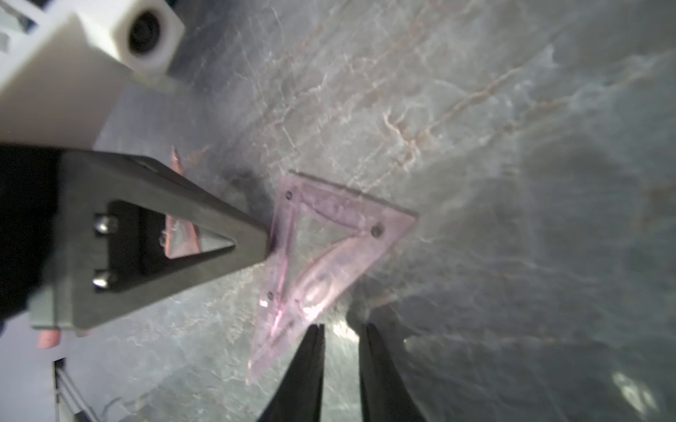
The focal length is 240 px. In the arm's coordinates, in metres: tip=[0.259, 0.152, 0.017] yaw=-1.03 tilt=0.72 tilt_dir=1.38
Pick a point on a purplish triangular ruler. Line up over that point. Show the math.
Purplish triangular ruler: at (376, 224)
Spot straight below the gripper: (352, 329)
Offset right in the picture ~ 0.012 m
Offset up in the picture ~ 0.043 m
Picture right, in the arm's axes = (cos(yaw), sin(yaw)) = (cos(-1.03), sin(-1.03)) = (0.515, -0.857)
Picture up, in the arm's axes = (-sin(yaw), cos(yaw)) = (0.857, 0.515)
Move = offset right * picture right + offset up * picture up = 0.012 * (0.515, -0.857) + 0.043 * (0.857, 0.515) = (0.043, 0.012) m
Goal = tip + move = (0.259, 0.152) + (0.043, 0.012) = (0.302, 0.164) m
Length of the move = sqrt(0.043**2 + 0.012**2) = 0.045 m
Lined up before the move (within 0.02 m)? 0.045 >= 0.02, so no
